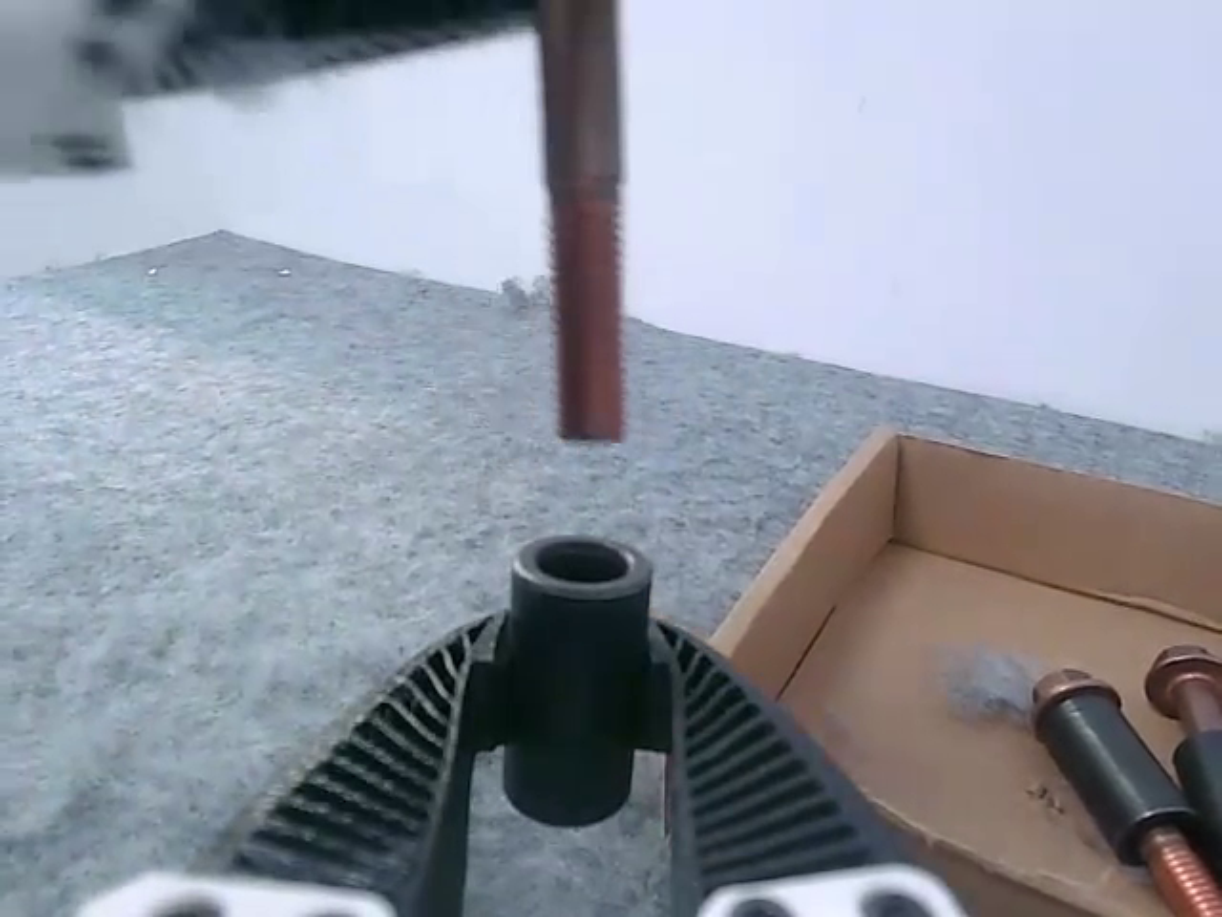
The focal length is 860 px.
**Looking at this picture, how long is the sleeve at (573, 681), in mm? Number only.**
40

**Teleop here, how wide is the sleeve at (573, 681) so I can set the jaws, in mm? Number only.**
19

